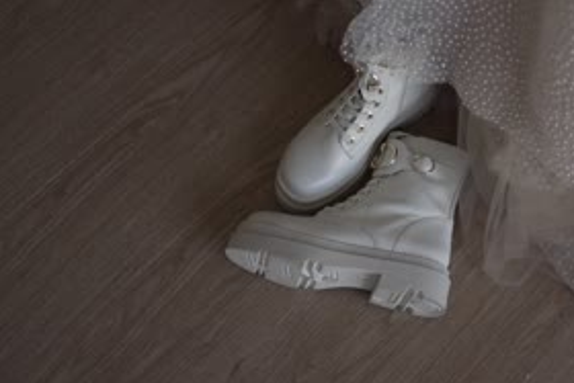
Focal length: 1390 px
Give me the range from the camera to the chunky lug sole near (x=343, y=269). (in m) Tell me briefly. 1.64 m.
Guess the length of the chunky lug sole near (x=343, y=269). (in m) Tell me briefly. 0.27 m or so.
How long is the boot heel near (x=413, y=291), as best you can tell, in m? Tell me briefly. close to 0.09 m
